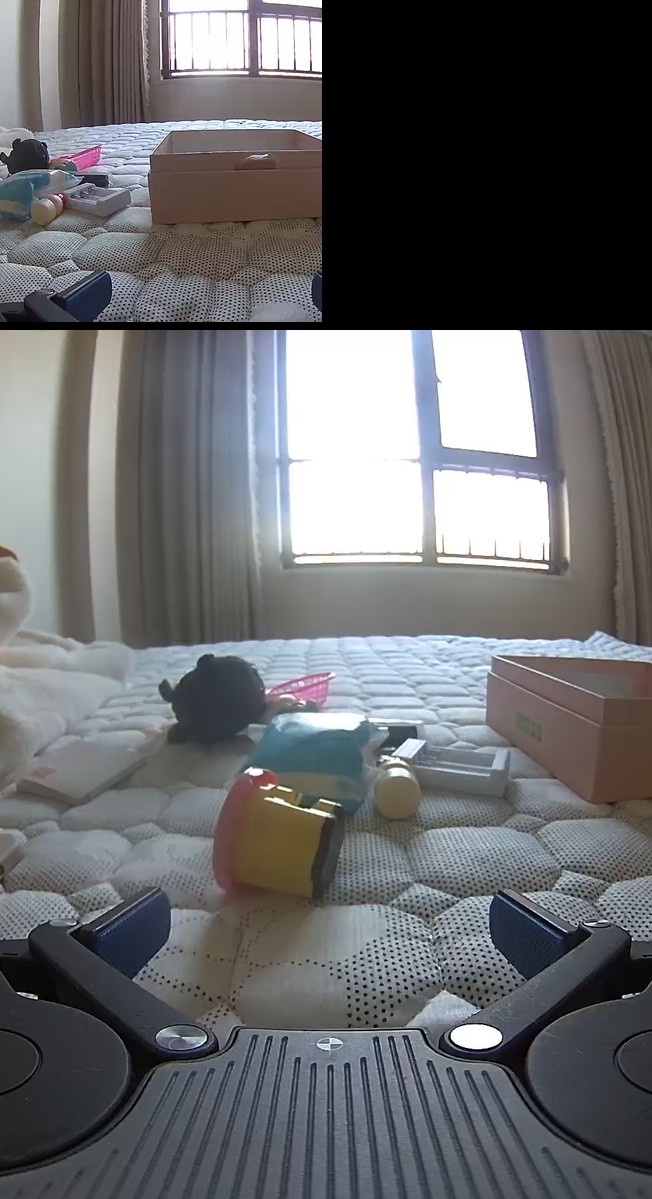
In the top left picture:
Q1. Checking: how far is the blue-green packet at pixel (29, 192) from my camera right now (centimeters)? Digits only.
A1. 32.7

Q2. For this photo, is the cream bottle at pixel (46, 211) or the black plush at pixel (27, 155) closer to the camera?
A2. cream bottle

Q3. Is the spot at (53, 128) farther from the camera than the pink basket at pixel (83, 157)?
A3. yes

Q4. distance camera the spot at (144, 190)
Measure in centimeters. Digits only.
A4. 39.8

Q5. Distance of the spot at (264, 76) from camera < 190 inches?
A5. yes

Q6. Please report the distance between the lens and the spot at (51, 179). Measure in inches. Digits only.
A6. 14.3

